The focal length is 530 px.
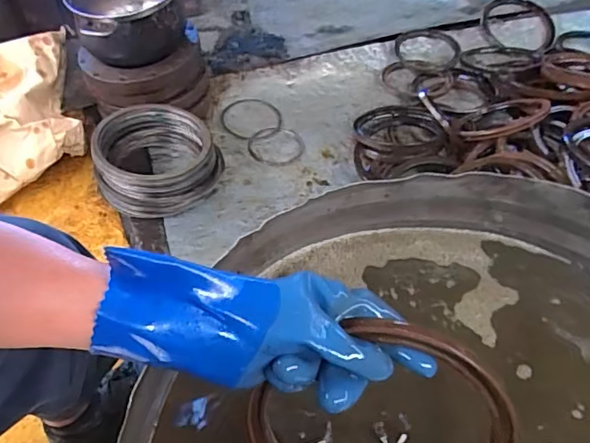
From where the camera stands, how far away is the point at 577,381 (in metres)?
0.517

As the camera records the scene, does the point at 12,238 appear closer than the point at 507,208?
Yes

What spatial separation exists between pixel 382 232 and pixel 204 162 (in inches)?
16.32

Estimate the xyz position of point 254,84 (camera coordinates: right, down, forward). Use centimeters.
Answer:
(-9.1, -30.1, 116.9)

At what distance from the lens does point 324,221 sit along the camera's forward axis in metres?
0.557

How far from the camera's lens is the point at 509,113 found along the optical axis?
3.785 ft

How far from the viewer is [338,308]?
36.2 centimetres

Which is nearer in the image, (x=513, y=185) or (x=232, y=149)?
(x=513, y=185)

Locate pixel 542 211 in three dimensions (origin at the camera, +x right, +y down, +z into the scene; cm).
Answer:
(25.2, -0.9, 57.3)

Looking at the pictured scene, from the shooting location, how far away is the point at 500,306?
0.565 meters

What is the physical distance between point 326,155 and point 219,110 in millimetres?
254

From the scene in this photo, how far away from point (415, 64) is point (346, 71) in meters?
0.168

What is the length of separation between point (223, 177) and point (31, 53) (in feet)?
1.492

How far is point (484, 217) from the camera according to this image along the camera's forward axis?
60.0 cm

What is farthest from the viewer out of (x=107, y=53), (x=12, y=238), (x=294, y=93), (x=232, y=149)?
(x=294, y=93)

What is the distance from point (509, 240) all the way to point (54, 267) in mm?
486

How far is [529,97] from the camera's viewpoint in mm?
1159

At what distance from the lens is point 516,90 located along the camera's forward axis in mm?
1194

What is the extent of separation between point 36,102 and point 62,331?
0.826 metres

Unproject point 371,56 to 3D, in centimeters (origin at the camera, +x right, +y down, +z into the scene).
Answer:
(17.3, -38.0, 126.0)

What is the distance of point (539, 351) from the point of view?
535mm

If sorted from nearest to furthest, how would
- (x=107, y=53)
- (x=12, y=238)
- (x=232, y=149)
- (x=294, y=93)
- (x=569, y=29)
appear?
(x=12, y=238)
(x=107, y=53)
(x=232, y=149)
(x=294, y=93)
(x=569, y=29)
